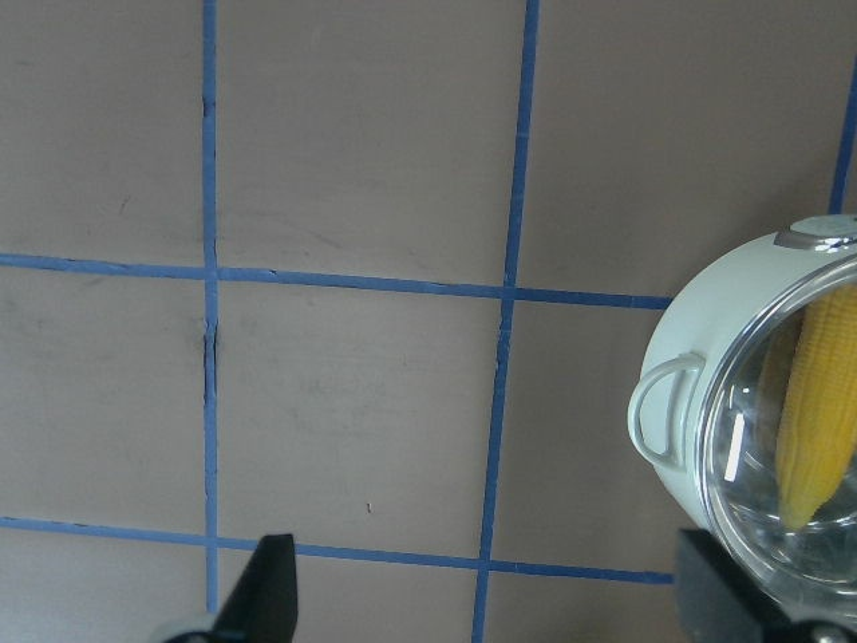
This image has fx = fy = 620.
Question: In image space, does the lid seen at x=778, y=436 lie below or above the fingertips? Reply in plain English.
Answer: The lid seen at x=778, y=436 appears above the fingertips in the picture.

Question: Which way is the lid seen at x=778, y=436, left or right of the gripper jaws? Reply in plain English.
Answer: Should be right.

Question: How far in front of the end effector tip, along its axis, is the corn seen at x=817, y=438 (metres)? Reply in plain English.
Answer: About 0.258 m along the axis.

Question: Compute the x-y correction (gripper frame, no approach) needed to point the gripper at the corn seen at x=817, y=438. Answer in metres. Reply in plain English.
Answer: Move 0.251 m right and 0.049 m down.

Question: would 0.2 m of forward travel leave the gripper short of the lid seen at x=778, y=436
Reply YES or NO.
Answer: YES

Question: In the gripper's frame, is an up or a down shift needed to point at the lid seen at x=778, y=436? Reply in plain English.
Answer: It's down in the gripper's frame.

